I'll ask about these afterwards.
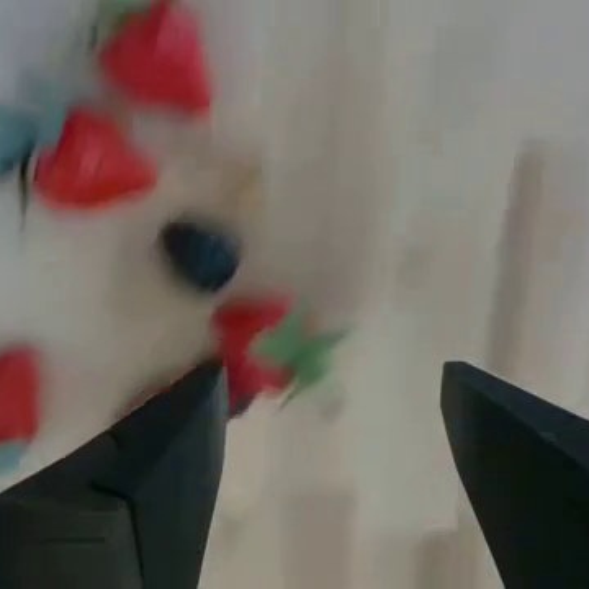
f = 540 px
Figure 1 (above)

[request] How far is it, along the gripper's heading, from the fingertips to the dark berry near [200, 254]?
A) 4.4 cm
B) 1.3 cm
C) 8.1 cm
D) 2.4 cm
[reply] C) 8.1 cm
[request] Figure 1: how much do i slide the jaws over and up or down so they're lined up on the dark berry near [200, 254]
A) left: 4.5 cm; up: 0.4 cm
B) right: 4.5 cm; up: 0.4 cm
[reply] A) left: 4.5 cm; up: 0.4 cm
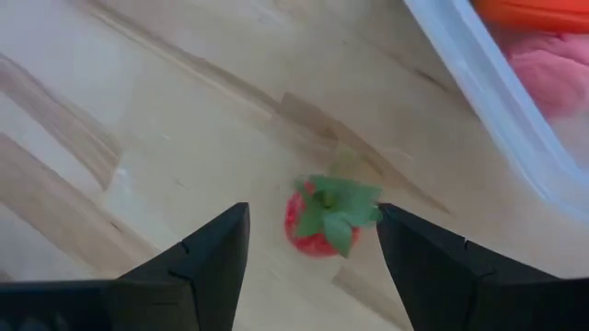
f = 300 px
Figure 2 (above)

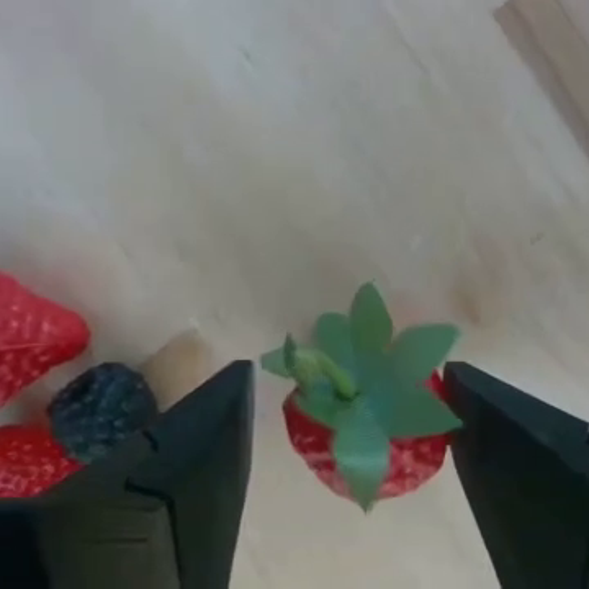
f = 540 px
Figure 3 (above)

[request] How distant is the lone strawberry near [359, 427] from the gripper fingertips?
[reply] 1.5 cm
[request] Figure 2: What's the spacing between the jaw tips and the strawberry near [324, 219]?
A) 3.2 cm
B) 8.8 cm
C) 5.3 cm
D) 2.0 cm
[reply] D) 2.0 cm
